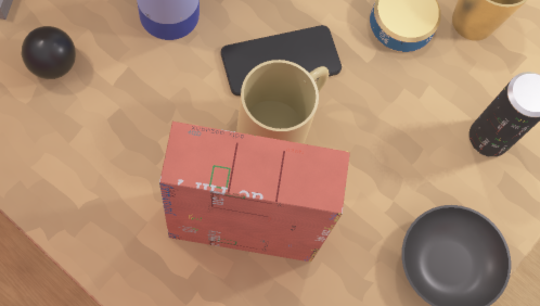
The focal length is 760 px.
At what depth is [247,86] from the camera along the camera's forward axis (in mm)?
853

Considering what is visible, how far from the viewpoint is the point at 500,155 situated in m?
0.937

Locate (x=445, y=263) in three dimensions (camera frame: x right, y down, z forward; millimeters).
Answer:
(203, 128, 884)

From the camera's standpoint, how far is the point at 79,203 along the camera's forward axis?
876 millimetres

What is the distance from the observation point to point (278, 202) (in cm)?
68.1

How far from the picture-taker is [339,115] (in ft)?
3.092

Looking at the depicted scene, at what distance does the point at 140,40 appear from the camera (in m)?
0.955

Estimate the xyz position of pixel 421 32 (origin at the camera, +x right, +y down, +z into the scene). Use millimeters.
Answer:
(187, -149, 952)

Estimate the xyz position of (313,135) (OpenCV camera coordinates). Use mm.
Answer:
(53, -22, 930)

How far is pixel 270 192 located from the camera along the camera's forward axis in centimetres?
68.3

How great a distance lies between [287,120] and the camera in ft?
3.050

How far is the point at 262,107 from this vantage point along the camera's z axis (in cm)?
93.3
